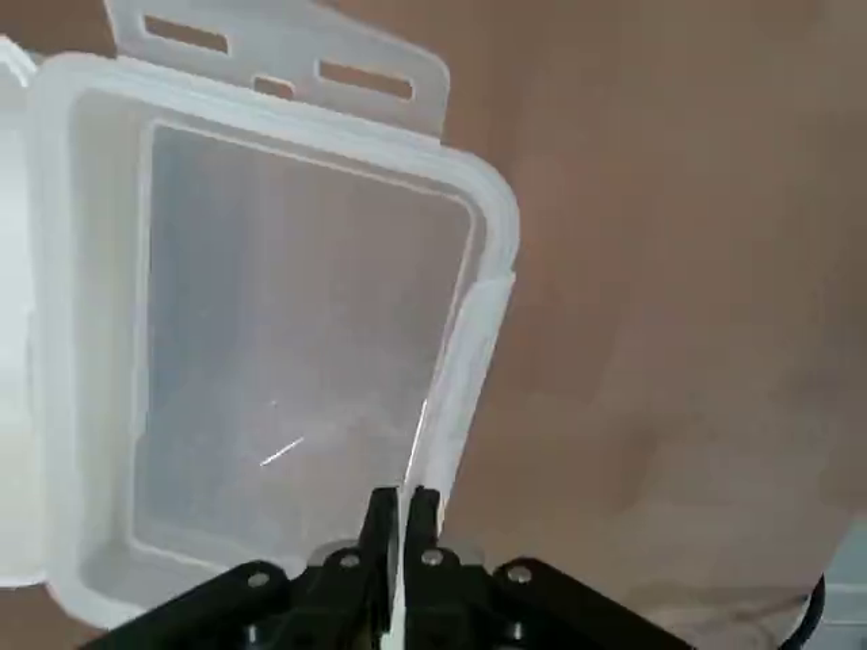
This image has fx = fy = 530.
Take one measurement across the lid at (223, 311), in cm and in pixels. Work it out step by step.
True span: about 18.6 cm
Edge pixels: (36, 315), (504, 305)
Span in the image = sqrt((504 - 36)^2 + (315 - 305)^2) = 468 px
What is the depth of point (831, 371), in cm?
38.0
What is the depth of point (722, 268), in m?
0.34
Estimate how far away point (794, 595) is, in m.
0.47
